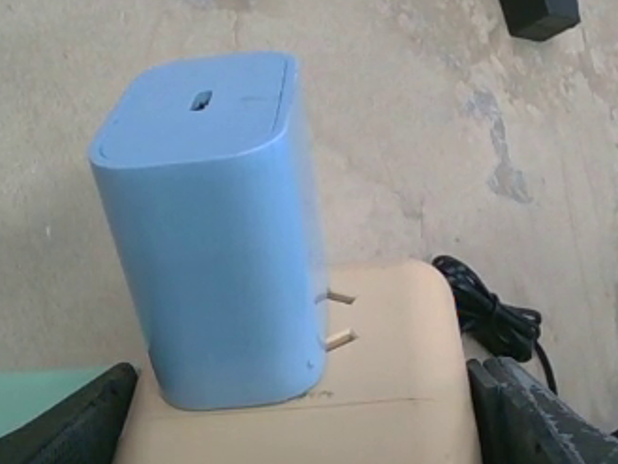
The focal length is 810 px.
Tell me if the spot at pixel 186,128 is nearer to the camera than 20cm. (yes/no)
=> Yes
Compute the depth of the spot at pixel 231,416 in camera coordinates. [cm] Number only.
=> 12.0
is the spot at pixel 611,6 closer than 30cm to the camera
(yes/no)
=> No
